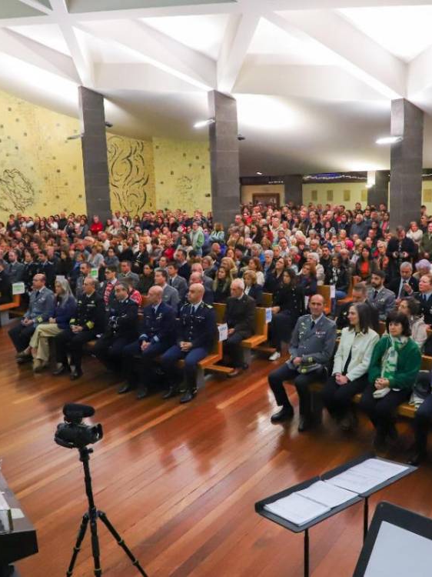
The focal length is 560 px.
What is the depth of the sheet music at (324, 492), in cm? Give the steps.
Endpoints: (299, 492), (357, 497)
Real size ~ 23.9 cm
Size in pixels = sqrt((357 - 299)**2 + (497 - 492)**2) = 58 px
Distance = focal length * real size / size in pixels = 560 * 23.9 / 58 = 230.8 cm
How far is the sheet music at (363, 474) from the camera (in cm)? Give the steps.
Endpoints: (324, 479), (415, 467)
Real size ~ 40.1 cm
Size in pixels = sqrt((415 - 324)**2 + (479 - 467)**2) = 92 px
Distance = focal length * real size / size in pixels = 560 * 40.1 / 92 = 244.1 cm
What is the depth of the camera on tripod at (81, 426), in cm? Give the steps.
Endpoints: (54, 434), (103, 433)
Real size ~ 22.0 cm
Size in pixels = sqrt((103 - 54)**2 + (434 - 433)**2) = 49 px
Distance = focal length * real size / size in pixels = 560 * 22.0 / 49 = 251.4 cm
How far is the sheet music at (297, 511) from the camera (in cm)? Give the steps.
Endpoints: (263, 507), (330, 508)
Real size ~ 25.8 cm
Size in pixels = sqrt((330 - 263)**2 + (508 - 507)**2) = 67 px
Distance = focal length * real size / size in pixels = 560 * 25.8 / 67 = 215.6 cm
